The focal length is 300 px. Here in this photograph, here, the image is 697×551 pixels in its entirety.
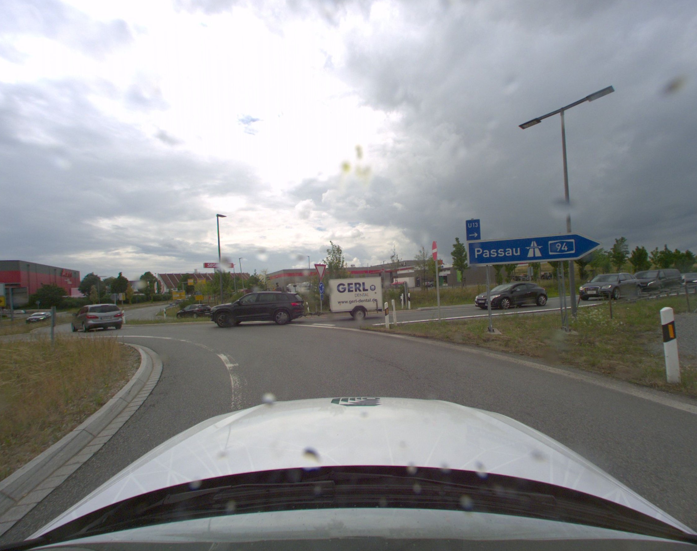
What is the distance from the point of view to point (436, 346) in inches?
289

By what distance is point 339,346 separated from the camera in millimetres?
7910

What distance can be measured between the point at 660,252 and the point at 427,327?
293 ft

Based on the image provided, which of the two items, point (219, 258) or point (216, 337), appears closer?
point (216, 337)

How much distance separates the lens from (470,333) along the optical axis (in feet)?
28.4

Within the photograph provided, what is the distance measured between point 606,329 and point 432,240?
563cm

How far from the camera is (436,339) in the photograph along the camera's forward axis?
8193 mm

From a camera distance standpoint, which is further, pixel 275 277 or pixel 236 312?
pixel 275 277

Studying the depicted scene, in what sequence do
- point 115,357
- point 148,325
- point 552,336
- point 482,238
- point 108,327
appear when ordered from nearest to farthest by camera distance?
1. point 115,357
2. point 552,336
3. point 482,238
4. point 108,327
5. point 148,325

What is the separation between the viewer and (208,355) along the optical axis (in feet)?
23.8

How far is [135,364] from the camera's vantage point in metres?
6.24

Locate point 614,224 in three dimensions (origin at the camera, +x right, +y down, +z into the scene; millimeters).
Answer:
(7045, -1314, 7874)

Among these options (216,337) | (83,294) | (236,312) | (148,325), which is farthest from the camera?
(83,294)

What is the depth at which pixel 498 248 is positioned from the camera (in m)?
8.93

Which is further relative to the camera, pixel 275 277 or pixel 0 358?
pixel 275 277

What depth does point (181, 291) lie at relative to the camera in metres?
71.5

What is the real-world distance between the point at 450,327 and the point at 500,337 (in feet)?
6.13

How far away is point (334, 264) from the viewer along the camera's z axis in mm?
33128

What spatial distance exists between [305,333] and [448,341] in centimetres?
509

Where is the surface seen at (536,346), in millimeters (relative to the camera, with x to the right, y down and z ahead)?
(4112, 1535, 6428)

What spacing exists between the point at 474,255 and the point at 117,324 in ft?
64.7

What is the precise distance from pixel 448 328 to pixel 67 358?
1000cm

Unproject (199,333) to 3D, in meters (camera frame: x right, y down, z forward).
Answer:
(-6.22, 2.38, 12.49)
